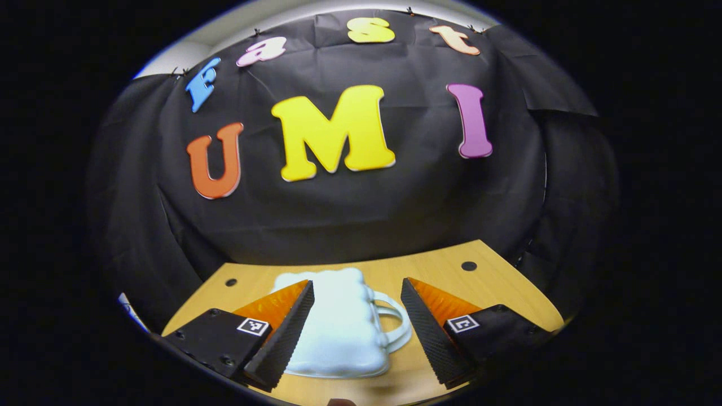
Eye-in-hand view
Checking: how far is the spot at pixel (294, 195) from my camera right now? Answer: 50.5 cm
Calculate the distance from the spot at pixel (267, 280) to the spot at pixel (343, 263). Answer: 28.2 cm
Find the distance between the spot at pixel (294, 195) and the spot at pixel (254, 212). Answer: 16.6 cm
How far back from the lens is the spot at pixel (260, 223)? Answer: 53.0 cm
Estimate how far from the lens the spot at pixel (384, 138) is. Answer: 46.1 cm
What's the depth of the spot at pixel (372, 190) in this frame? Answer: 50.5 cm
So how far is the spot at pixel (384, 138) from the spot at pixel (260, 223)? Answer: 49.2 cm
What's the distance from my viewpoint to the spot at pixel (267, 280)? Answer: 50.3 cm
